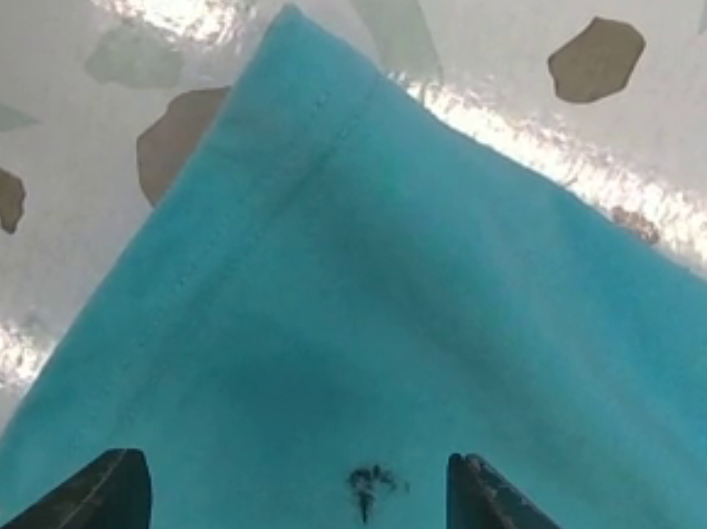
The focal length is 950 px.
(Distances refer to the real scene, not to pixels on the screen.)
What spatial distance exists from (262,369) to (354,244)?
0.031 m

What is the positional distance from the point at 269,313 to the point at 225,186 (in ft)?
0.085

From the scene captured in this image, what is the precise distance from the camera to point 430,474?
19.3 centimetres

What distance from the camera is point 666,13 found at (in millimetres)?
183

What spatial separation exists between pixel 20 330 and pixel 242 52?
0.070 m

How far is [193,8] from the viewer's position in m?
0.180

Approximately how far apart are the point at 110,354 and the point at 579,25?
11.1cm

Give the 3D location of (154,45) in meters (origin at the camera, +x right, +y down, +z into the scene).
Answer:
(-0.037, -0.041, 0.180)

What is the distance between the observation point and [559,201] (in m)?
0.186

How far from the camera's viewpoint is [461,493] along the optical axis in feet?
0.430

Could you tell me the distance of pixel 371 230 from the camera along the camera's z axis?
18.6cm

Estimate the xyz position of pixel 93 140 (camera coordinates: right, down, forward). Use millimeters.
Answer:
(-50, -24, 182)

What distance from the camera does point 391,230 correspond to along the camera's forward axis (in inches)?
7.31

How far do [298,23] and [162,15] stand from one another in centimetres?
2.5

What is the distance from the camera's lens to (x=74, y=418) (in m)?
0.189

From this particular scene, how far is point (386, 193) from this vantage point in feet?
0.606

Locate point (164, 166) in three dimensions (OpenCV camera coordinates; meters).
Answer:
(-0.036, -0.019, 0.184)

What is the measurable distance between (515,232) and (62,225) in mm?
88
